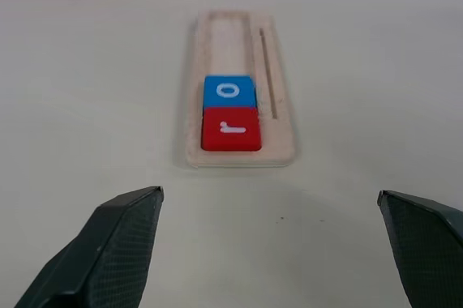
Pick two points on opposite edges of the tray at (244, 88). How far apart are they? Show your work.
Real size ≈ 7.5 cm
Edges: (182, 88), (286, 88)
Size in the image = 286 - 182 = 104 px
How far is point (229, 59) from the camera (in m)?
0.247
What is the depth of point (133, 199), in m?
0.080
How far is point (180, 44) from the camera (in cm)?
26.3
